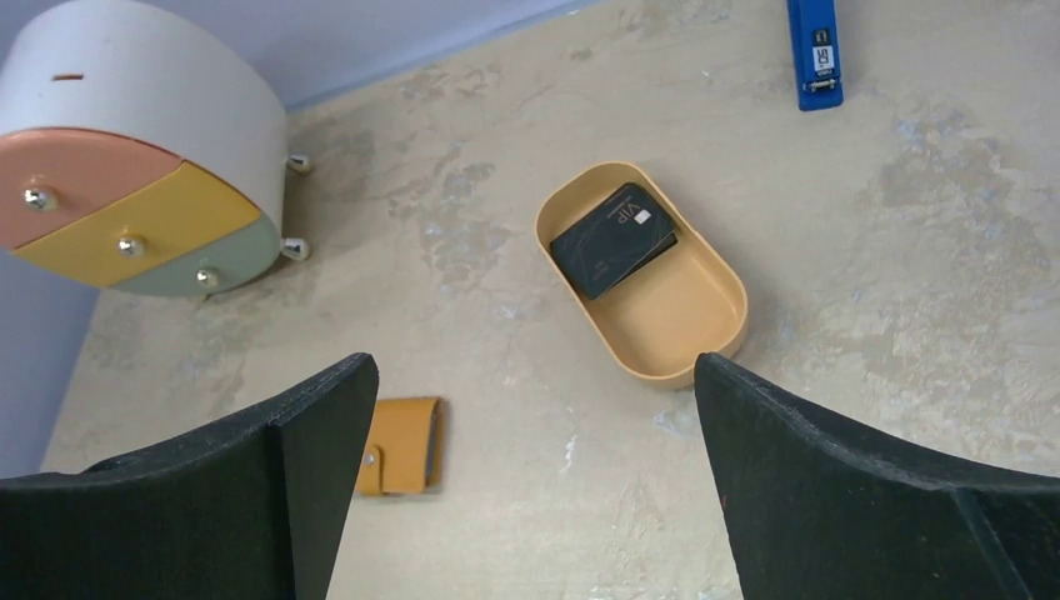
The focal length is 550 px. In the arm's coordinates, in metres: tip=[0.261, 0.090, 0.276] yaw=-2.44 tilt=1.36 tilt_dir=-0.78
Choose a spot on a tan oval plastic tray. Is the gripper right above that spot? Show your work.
Tan oval plastic tray: at (668, 318)
Where the gripper would land: (684, 484)
Offset right in the image ≈ 0.003 m
Offset up in the image ≈ 0.122 m
Image right, in the arm's axes = (cos(yaw), sin(yaw)) = (cos(-2.44), sin(-2.44)) = (-0.764, -0.645)
Image up, in the arm's axes = (-sin(yaw), cos(yaw)) = (0.645, -0.764)
Move = offset right * image right + offset up * image up = 0.003 * (-0.764, -0.645) + 0.122 * (0.645, -0.764) = (0.076, -0.095) m
Target = tip + move = (0.261, 0.090) + (0.076, -0.095) = (0.337, -0.005) m
Distance to move = sqrt(0.076^2 + (-0.095)^2) = 0.122 m
Lined up (within 0.02 m)? 0.122 >= 0.02, so no
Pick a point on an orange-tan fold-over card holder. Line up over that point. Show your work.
Orange-tan fold-over card holder: at (403, 449)
Where the gripper would land: (684, 484)
Offset right in the image ≈ -0.220 m
Offset up in the image ≈ 0.038 m
Image right, in the arm's axes = (cos(yaw), sin(yaw)) = (cos(-2.44), sin(-2.44)) = (-0.764, -0.645)
Image up, in the arm's axes = (-sin(yaw), cos(yaw)) = (0.645, -0.764)
Move = offset right * image right + offset up * image up = -0.220 * (-0.764, -0.645) + 0.038 * (0.645, -0.764) = (0.193, 0.113) m
Target = tip + move = (0.261, 0.090) + (0.193, 0.113) = (0.454, 0.203) m
Distance to move = sqrt(0.193^2 + 0.113^2) = 0.224 m
Lined up before moving (within 0.02 m)? 0.224 >= 0.02, so no
